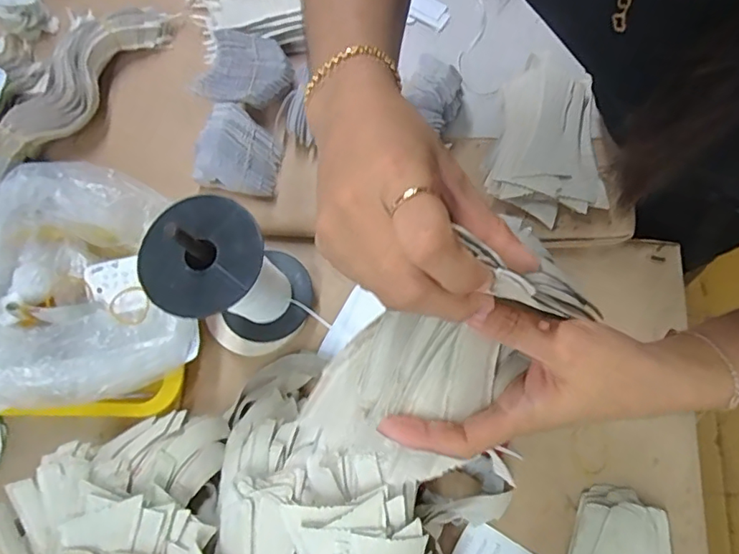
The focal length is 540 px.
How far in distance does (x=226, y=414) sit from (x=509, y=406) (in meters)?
0.382

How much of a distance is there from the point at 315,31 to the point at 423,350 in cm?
20.9

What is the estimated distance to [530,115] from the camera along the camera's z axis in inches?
22.50

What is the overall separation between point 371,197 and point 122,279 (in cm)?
43.0

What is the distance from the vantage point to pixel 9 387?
0.506 m

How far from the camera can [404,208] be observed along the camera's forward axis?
199mm

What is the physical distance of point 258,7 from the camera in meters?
0.633

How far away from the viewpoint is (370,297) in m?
0.592

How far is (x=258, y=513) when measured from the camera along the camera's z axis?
1.480 ft

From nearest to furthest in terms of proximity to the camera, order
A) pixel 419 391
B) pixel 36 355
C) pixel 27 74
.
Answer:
pixel 419 391 → pixel 36 355 → pixel 27 74

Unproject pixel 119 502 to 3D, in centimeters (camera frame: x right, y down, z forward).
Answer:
(-20.4, 18.6, 46.8)

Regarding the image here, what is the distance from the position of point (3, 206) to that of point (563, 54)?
603 mm

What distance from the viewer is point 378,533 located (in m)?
0.408

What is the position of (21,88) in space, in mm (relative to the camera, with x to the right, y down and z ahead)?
(-382, -209, 631)

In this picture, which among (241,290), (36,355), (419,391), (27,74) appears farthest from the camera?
(27,74)

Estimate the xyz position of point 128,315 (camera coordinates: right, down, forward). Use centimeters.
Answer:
(-23.3, 3.7, 55.0)

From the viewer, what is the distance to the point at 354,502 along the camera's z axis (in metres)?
0.417

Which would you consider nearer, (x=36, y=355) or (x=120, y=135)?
(x=36, y=355)

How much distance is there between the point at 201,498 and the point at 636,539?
39.8 centimetres

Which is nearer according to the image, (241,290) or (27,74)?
(241,290)

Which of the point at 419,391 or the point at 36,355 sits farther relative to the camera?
the point at 36,355

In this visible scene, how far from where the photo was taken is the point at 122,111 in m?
0.661

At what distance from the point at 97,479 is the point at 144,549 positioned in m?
0.074
